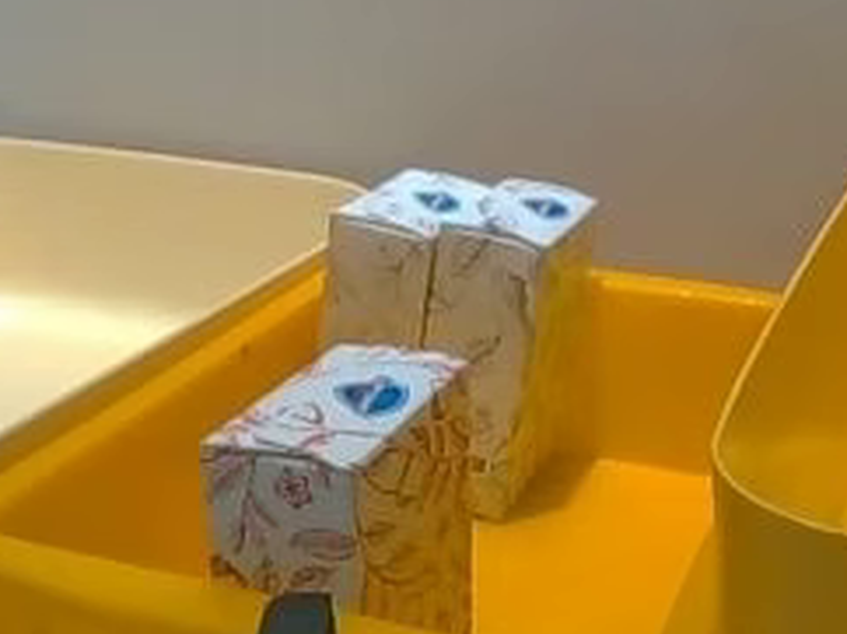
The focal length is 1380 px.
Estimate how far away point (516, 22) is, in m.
0.524
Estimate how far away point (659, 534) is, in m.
0.457
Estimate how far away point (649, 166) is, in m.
0.525
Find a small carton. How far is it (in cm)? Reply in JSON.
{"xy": [337, 478], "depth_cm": 27.6}
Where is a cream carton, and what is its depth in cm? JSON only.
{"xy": [383, 232], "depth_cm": 42.7}
